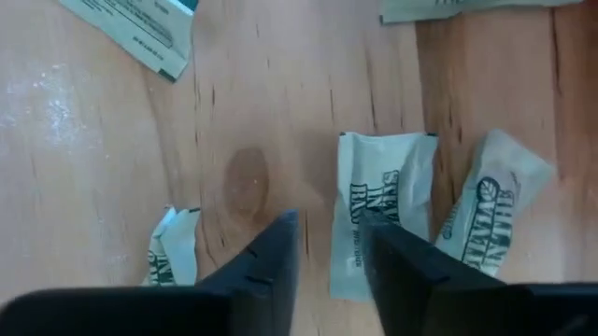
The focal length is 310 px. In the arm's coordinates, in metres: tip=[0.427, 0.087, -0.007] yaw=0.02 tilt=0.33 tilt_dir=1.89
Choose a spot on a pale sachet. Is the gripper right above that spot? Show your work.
Pale sachet: pixel (509, 175)
Going straight down, the gripper lands at: (332, 220)
Offset right in the image ≈ 0.060 m
Offset up in the image ≈ 0.016 m
Image right, in the arm's axes = (cos(yaw), sin(yaw)) = (cos(0.02), sin(0.02)) = (1.000, 0.020)
Image up, in the arm's axes = (-sin(yaw), cos(yaw)) = (-0.020, 1.000)
Move = offset right × image right + offset up × image up = 0.060 × (1.000, 0.020) + 0.016 × (-0.020, 1.000) = (0.060, 0.017) m
Target = tip + move = (0.427, 0.087) + (0.060, 0.017) = (0.487, 0.104) m
Distance to move = √(0.060² + 0.017²) = 0.062 m
Lined up (within 0.02 m)? 0.062 ≥ 0.02, so no
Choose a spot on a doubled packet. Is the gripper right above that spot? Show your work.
Doubled packet: pixel (385, 162)
Going straight down, the gripper lands at: (332, 220)
Offset right in the image ≈ 0.017 m
Offset up in the image ≈ 0.021 m
Image right, in the arm's axes = (cos(yaw), sin(yaw)) = (cos(0.02), sin(0.02)) = (1.000, 0.020)
Image up, in the arm's axes = (-sin(yaw), cos(yaw)) = (-0.020, 1.000)
Move = offset right × image right + offset up × image up = 0.017 × (1.000, 0.020) + 0.021 × (-0.020, 1.000) = (0.017, 0.021) m
Target = tip + move = (0.427, 0.087) + (0.017, 0.021) = (0.444, 0.108) m
Distance to move = √(0.017² + 0.021²) = 0.027 m
Lined up (within 0.02 m)? 0.027 ≥ 0.02, so no
